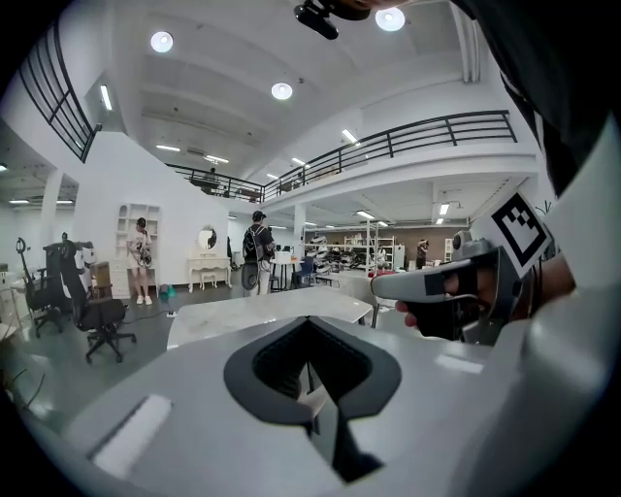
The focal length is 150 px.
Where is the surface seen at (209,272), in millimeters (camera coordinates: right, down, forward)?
(-2223, 613, 2978)

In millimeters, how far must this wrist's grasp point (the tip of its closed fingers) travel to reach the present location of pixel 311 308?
850

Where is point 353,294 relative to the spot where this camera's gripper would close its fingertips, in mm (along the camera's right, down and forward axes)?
(463, 435, 1270)

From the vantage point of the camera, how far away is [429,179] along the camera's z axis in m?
1.810

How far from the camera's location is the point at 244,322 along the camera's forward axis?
25.67 inches

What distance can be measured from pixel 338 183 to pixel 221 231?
9.697 feet

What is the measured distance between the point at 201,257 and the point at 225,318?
2.894 metres

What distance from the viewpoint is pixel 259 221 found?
2.245m

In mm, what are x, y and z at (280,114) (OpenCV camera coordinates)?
(-769, -4003, 3538)

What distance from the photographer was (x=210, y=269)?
299.0cm

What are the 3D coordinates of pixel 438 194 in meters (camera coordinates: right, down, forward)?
(3.023, -1.172, 2.597)

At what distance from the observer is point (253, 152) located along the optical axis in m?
5.254

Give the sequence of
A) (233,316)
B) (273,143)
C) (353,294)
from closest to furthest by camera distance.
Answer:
1. (233,316)
2. (353,294)
3. (273,143)

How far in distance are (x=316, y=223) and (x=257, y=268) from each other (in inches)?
137.17

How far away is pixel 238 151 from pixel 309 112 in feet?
10.899

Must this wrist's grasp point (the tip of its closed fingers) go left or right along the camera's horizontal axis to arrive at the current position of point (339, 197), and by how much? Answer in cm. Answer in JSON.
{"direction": "right", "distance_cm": 73.4}

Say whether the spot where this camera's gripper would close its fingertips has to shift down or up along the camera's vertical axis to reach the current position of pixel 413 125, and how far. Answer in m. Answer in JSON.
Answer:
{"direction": "up", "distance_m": 2.473}

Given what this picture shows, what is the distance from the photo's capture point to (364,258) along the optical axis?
9.451 ft

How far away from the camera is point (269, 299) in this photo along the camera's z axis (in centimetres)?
101.0

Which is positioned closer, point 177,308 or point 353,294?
point 353,294

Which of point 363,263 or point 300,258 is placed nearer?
point 363,263

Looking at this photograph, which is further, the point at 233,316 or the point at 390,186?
the point at 390,186

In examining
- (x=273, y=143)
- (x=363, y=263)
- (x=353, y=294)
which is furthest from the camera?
(x=273, y=143)

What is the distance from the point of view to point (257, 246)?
6.804ft

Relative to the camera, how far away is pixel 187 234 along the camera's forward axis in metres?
2.667

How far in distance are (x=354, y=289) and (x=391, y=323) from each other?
1.018 metres

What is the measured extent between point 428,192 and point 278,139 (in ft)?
16.277
